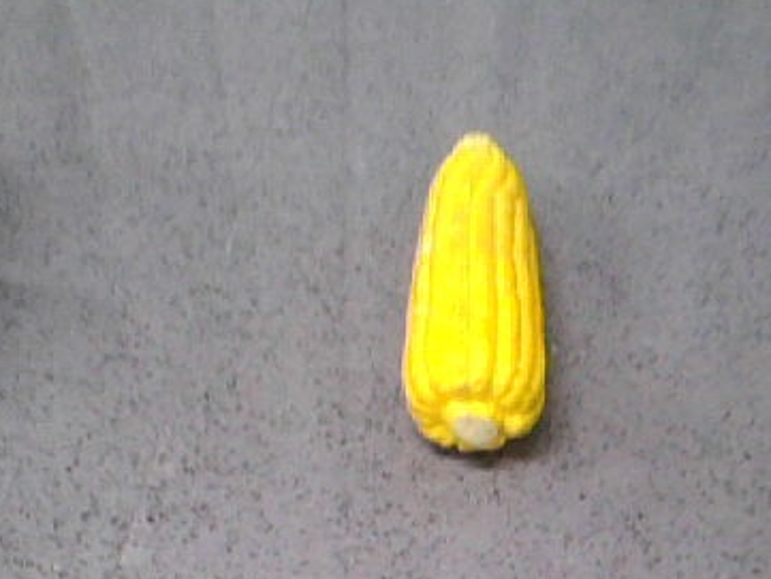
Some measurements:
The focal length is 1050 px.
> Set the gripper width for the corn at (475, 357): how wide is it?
~48 millimeters.
